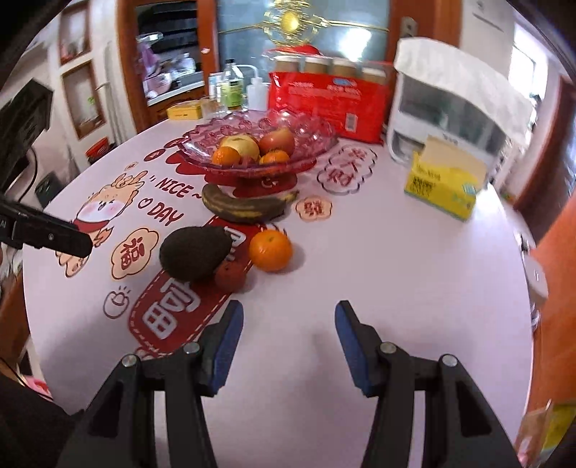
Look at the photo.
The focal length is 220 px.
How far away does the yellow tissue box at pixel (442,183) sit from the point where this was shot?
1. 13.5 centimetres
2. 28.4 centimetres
2
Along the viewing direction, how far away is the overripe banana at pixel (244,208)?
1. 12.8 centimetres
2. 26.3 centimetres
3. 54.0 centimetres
2
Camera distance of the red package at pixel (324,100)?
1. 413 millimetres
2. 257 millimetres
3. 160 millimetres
1
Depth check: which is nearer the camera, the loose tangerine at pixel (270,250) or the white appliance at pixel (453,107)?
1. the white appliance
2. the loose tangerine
2
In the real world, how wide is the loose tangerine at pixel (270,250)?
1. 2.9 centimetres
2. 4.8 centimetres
2
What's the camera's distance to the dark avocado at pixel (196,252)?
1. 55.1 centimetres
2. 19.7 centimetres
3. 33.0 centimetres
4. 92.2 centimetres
2
